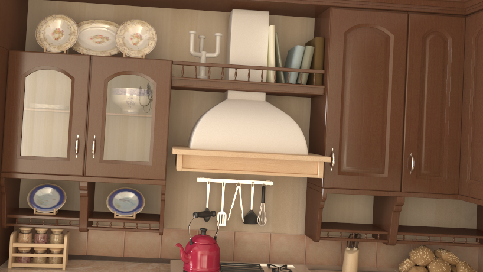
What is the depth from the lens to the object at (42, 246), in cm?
268.6
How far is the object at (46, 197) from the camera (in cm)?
273.4
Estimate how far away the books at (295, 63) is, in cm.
283.2
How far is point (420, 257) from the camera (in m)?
2.720
